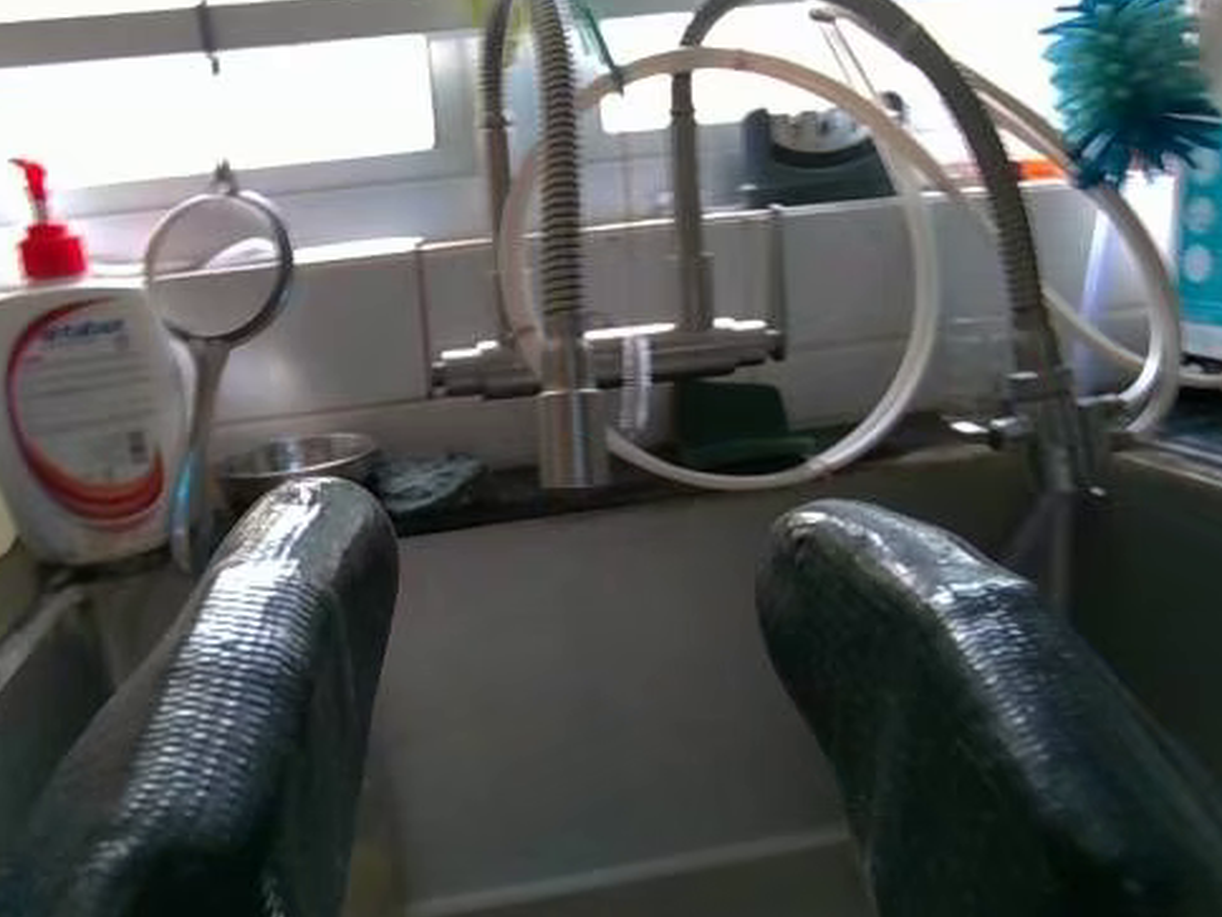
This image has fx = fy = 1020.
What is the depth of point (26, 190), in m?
0.49
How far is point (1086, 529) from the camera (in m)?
0.56
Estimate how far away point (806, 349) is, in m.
0.60
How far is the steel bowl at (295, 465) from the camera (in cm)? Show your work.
Actual size ~ 8.2 cm
Endpoints: (223, 482), (376, 447)
Size in pixels = sqrt((376 - 223)**2 + (482 - 447)**2) = 157 px
Depth = focal length * actual size / size in pixels = 1020 * 8.2 / 157 = 53.3 cm
